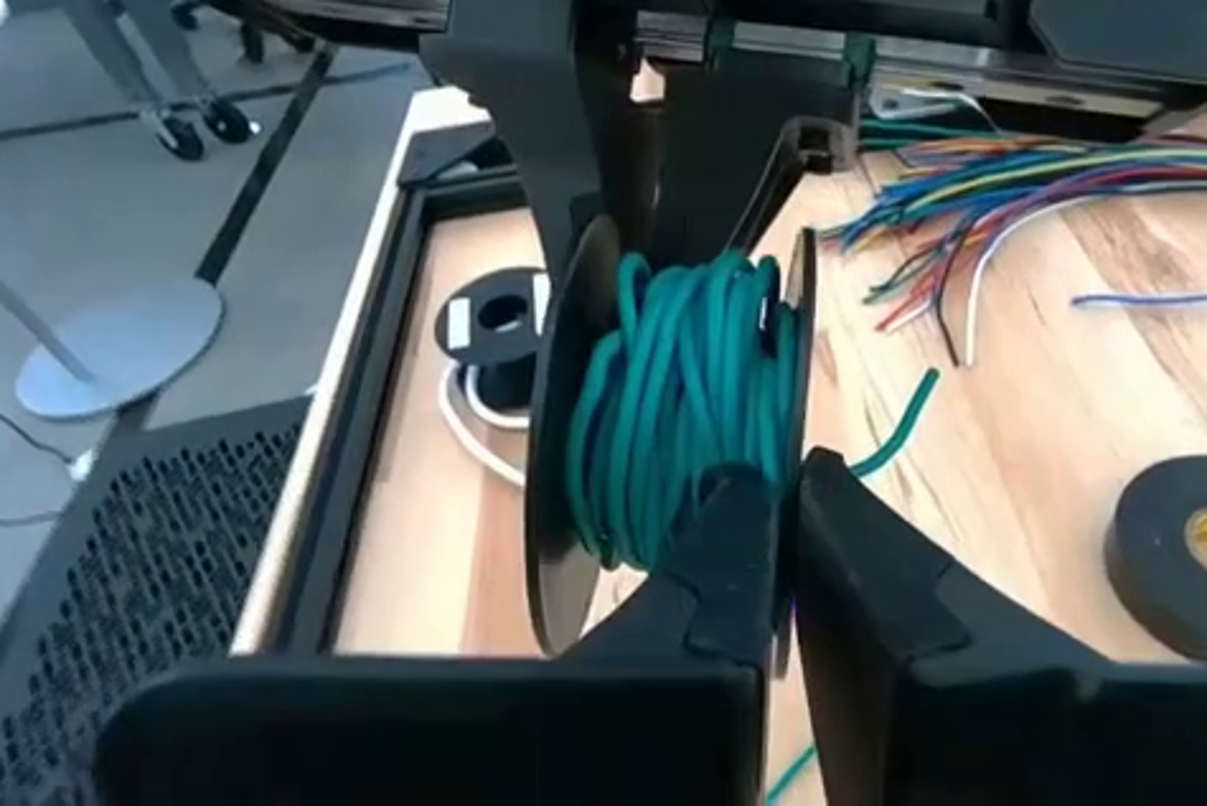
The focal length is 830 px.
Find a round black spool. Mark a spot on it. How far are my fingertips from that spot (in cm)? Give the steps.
Where the fingertips would meet: pixel (784, 500), depth ~ 11.0 cm
Round black spool: pixel (489, 319), depth ~ 40.0 cm
Forward = object depth - fingertip depth = 40.0 - 11.0 = 29.0 cm
Right of the fingertips ~ -11.6 cm
Down from the fingertips ~ -3.7 cm
Distance = sqrt(forward**2 + right**2 + down**2) = sqrt(29.0**2 + (-11.6)**2 + (-3.7)**2) = 31.5 cm
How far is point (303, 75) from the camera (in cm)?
244.4
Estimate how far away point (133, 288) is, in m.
1.801
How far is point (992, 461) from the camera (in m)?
0.340
